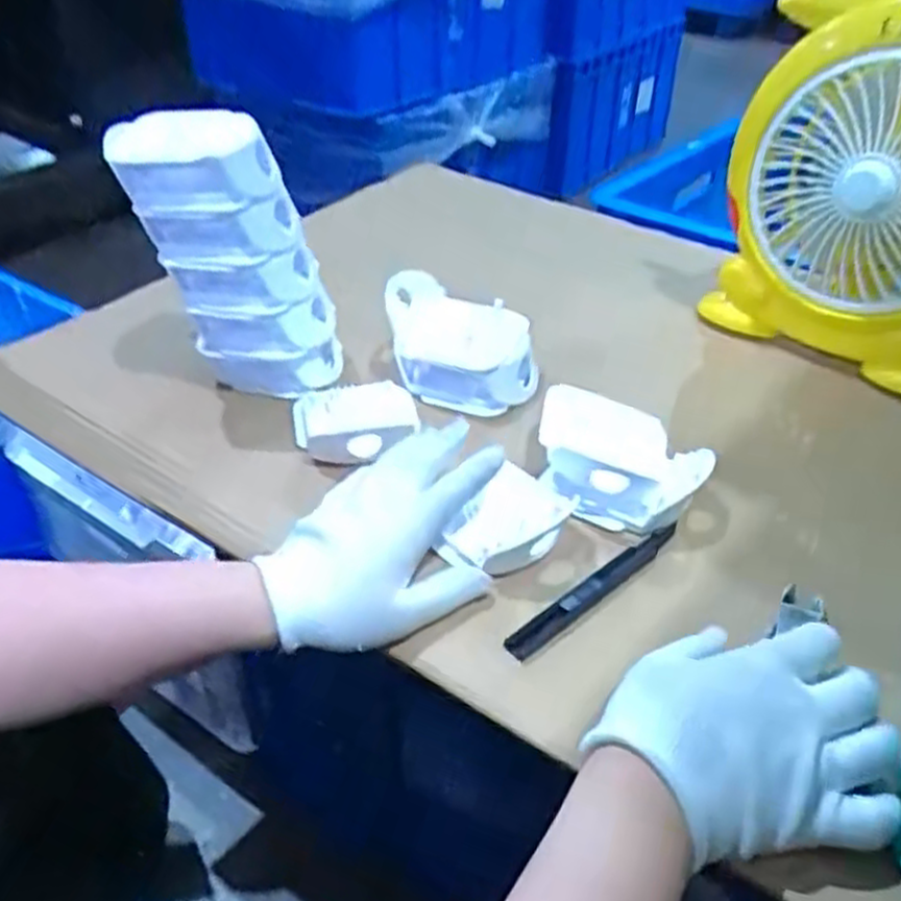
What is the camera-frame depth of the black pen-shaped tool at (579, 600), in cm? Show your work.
Edges: (510, 653), (676, 525)
Real size across the line of sight ≈ 12.4 cm
Apparent size = √((676 - 510)² + (653 - 525)²) = 210 px
Focal length ≈ 820 px
Depth = focal length × real size / apparent size = 820 × 12.4 / 210 = 48.4 cm
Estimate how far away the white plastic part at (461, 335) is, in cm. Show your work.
Edges: (393, 345), (532, 345)
Real size across the line of sight ≈ 10.9 cm
Apparent size = 532 - 393 = 139 px
Depth = focal length × real size / apparent size = 820 × 10.9 / 139 = 64.3 cm
